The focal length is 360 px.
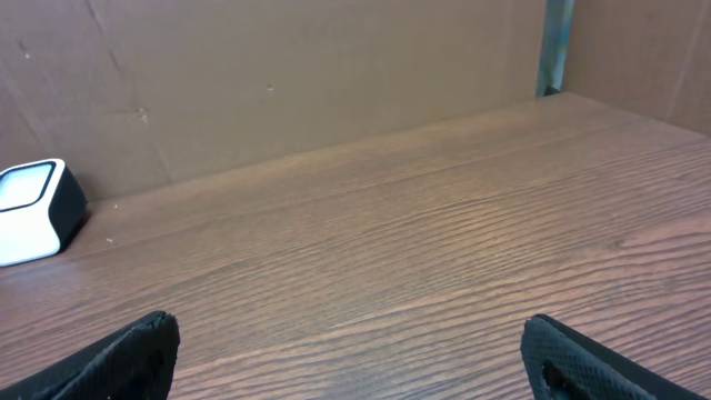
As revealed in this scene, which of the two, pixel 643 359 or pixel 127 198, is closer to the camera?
pixel 643 359

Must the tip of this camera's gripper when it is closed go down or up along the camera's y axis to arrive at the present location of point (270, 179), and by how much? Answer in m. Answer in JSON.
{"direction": "up", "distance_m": 0.064}

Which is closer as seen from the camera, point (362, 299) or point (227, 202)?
point (362, 299)

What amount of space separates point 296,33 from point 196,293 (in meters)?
0.39

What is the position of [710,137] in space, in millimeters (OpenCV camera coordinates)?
(463, -79, 463)

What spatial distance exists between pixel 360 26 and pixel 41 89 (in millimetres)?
457

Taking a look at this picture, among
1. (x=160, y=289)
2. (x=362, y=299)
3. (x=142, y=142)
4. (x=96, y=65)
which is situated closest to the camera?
(x=362, y=299)

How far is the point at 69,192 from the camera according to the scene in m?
0.49

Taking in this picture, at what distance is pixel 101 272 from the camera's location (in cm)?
40.9

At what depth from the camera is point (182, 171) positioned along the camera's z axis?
1.939 ft

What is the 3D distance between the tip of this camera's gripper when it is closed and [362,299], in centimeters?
22.9

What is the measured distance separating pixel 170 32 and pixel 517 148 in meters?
0.51

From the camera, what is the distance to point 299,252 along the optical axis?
1.271 feet

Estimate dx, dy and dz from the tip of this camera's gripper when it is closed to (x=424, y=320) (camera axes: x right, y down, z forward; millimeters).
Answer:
(59, 63, 194)

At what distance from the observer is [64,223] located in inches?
18.35

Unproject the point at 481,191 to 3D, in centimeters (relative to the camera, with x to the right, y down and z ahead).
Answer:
(15.6, -0.8, 43.5)

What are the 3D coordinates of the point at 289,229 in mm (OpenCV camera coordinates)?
(-75, 37, 428)

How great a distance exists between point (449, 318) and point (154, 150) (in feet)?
1.66

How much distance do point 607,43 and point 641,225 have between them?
0.37 m

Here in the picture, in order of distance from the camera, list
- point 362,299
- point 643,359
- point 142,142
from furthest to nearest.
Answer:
point 142,142 > point 362,299 > point 643,359

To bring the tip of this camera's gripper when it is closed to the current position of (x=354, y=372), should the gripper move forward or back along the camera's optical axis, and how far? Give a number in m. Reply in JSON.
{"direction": "forward", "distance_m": 0.165}

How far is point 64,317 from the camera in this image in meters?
0.35

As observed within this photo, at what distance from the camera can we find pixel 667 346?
0.24m

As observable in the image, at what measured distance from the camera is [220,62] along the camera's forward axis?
0.53 metres

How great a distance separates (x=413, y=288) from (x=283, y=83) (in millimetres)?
386

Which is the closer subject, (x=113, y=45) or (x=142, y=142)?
(x=113, y=45)

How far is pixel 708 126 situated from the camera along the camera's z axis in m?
0.47
